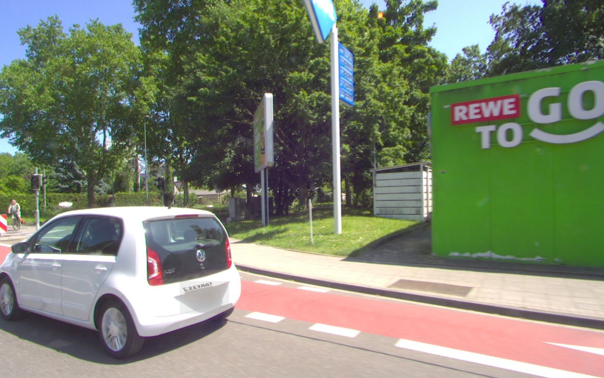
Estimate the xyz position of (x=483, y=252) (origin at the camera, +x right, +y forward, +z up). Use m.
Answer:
(3.90, 8.17, -1.32)

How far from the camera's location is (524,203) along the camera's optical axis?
7.84 meters

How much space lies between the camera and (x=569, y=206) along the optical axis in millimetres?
7482

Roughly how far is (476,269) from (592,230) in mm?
2156

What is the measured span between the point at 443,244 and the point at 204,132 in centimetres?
1891

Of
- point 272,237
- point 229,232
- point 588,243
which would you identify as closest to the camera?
point 229,232

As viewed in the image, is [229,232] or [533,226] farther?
[533,226]

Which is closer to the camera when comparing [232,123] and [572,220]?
[572,220]

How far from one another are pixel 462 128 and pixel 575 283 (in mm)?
3577

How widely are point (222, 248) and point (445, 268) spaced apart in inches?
213

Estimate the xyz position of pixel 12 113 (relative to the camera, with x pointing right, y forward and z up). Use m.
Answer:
(-26.12, 32.09, 6.58)

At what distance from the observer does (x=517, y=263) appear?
7847 mm

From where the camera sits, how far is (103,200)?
54.1m

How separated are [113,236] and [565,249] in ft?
26.5

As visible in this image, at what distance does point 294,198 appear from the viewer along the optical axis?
27.3m

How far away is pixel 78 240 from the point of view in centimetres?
399

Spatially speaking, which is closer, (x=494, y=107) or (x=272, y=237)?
(x=494, y=107)

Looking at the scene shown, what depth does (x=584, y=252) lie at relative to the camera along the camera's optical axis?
7.35 m

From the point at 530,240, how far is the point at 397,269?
272 centimetres

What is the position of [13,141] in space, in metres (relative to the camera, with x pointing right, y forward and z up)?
(-30.15, 37.07, 4.78)

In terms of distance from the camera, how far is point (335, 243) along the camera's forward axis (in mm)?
10979

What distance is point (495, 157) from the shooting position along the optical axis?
810 cm

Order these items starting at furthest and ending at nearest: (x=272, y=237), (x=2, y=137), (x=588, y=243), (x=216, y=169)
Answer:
1. (x=2, y=137)
2. (x=216, y=169)
3. (x=272, y=237)
4. (x=588, y=243)
